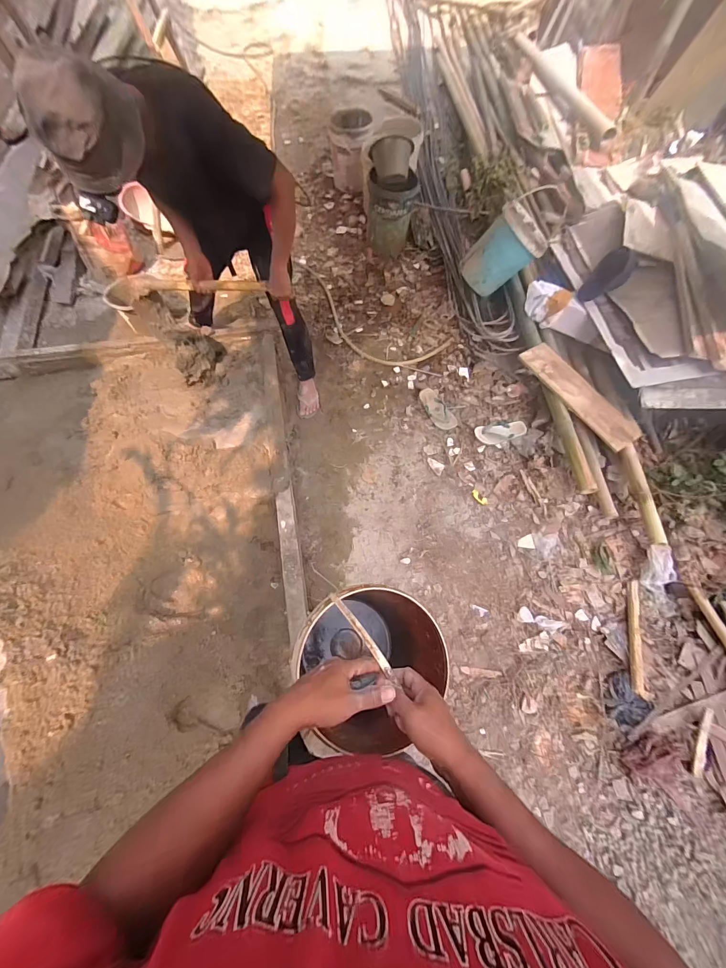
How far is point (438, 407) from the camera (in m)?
1.805
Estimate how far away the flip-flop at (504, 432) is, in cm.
176.8
